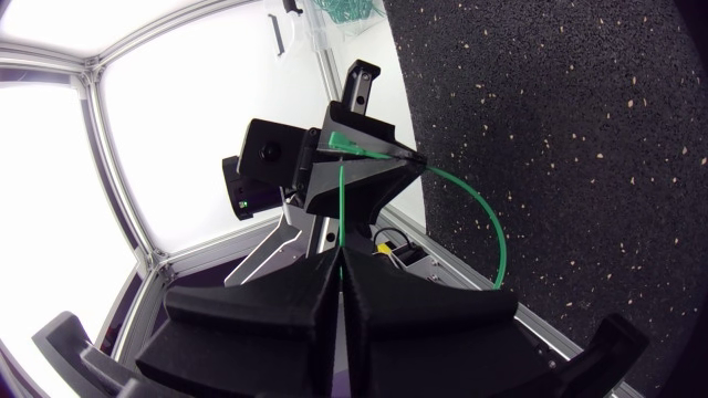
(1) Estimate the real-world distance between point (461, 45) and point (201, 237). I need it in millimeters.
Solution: approx. 844 mm
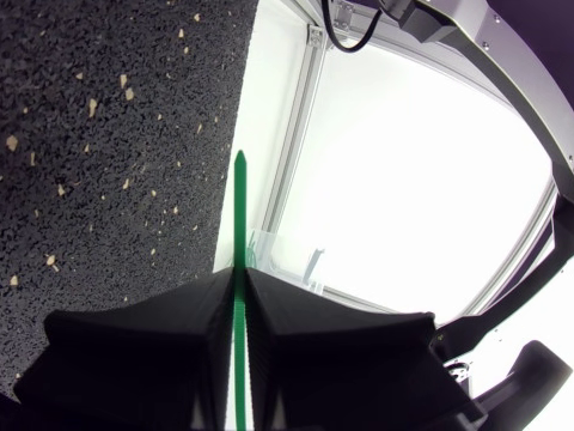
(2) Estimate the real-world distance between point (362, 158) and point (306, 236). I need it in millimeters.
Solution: approx. 272 mm
